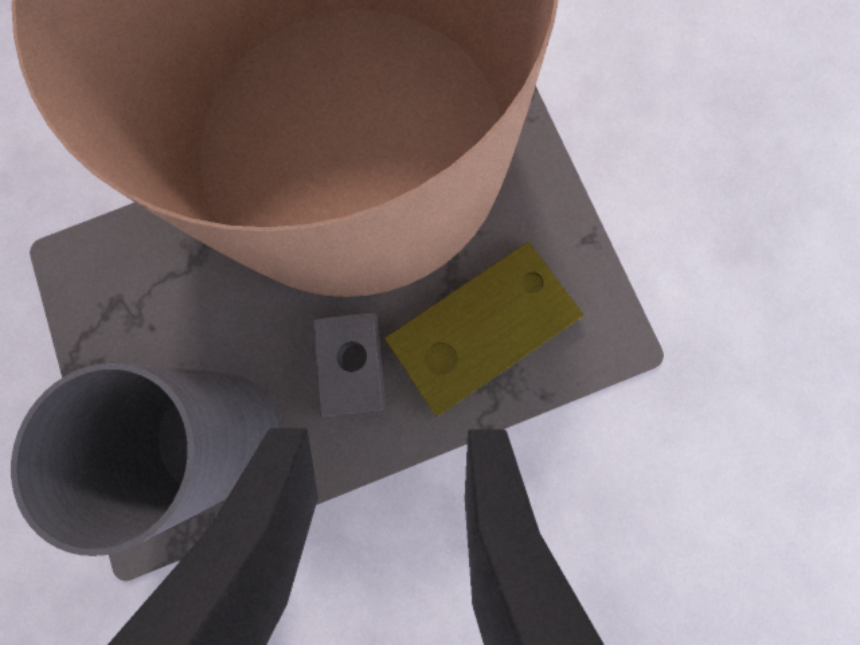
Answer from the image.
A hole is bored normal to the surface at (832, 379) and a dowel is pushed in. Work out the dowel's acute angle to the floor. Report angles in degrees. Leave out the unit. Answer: 90
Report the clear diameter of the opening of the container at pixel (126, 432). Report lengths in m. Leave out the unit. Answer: 0.08
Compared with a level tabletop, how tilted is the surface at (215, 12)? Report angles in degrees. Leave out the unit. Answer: 87
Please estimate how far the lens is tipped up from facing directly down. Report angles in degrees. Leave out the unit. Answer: 9
